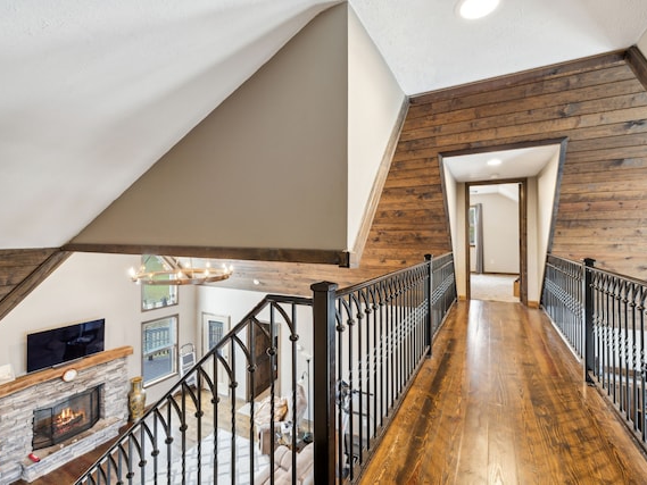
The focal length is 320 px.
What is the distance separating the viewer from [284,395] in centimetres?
705

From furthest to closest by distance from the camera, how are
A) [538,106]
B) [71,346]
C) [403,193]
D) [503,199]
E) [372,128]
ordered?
[503,199] → [71,346] → [403,193] → [538,106] → [372,128]

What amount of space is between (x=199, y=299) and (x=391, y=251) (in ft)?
17.2

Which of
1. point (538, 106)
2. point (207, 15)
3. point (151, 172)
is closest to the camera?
point (207, 15)

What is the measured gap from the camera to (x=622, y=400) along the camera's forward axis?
192 cm

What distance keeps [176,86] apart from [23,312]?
5322 mm

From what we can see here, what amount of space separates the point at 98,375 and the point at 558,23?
770 cm

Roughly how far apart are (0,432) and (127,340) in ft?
6.72

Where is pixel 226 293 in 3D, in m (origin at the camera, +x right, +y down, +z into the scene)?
(-2.30, 1.22, 7.83)

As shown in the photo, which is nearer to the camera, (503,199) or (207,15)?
(207,15)

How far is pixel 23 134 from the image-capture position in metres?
1.82

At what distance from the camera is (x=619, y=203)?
3.53 metres

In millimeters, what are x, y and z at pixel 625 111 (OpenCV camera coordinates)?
(2686, -1161, 2793)

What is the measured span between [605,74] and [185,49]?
10.5ft

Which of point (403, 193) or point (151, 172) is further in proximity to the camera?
point (403, 193)

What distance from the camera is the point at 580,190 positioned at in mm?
3620

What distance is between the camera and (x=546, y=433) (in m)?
1.84

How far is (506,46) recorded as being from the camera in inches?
71.4

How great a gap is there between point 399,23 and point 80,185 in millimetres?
2430

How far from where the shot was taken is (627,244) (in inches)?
149

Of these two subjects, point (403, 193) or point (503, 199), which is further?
point (503, 199)

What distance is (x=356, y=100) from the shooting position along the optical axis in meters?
1.70

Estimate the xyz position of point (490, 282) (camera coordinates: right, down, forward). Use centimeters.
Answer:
(433, 103, 825)
